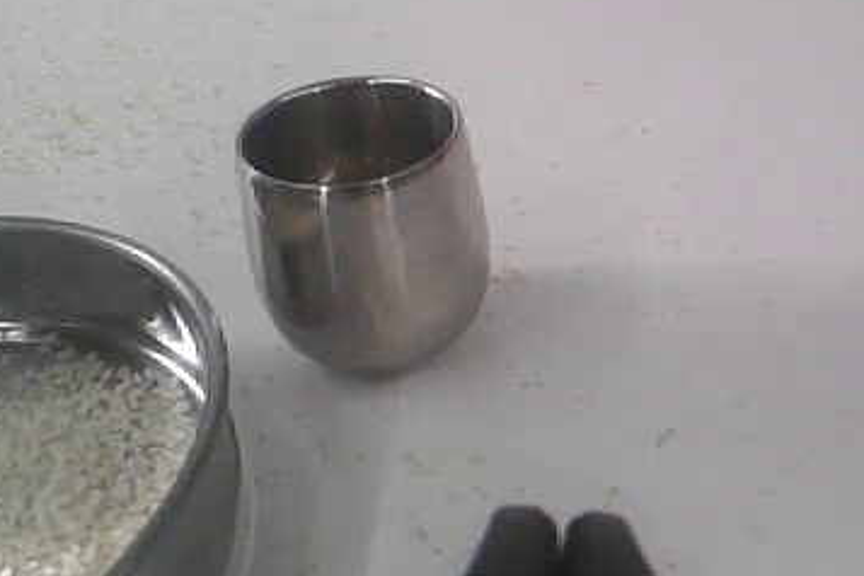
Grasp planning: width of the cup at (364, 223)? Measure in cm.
Looks like 7.5 cm.
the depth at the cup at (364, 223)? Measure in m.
It's 0.351 m away.
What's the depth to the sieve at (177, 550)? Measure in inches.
About 11.4 in.
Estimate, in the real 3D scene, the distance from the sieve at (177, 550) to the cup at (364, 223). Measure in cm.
10.8 cm or so.
